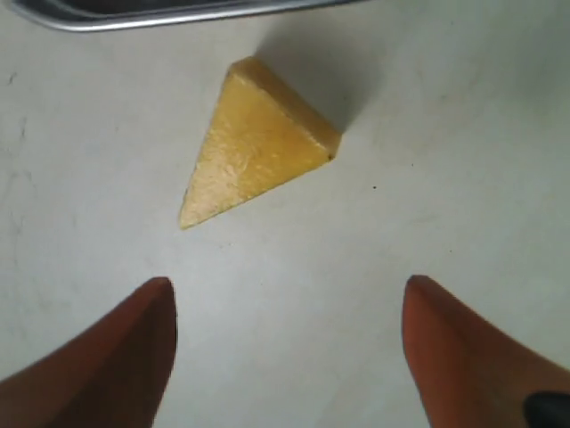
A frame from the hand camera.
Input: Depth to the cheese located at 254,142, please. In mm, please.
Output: Approximately 157 millimetres.
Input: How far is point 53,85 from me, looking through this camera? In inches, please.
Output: 7.9 inches, roughly.
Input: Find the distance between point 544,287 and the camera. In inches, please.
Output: About 7.7 inches from the camera.
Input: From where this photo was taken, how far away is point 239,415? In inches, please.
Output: I'd say 9.8 inches.
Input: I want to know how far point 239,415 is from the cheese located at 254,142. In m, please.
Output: Around 0.171 metres, point to point.
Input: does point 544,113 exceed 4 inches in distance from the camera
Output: yes
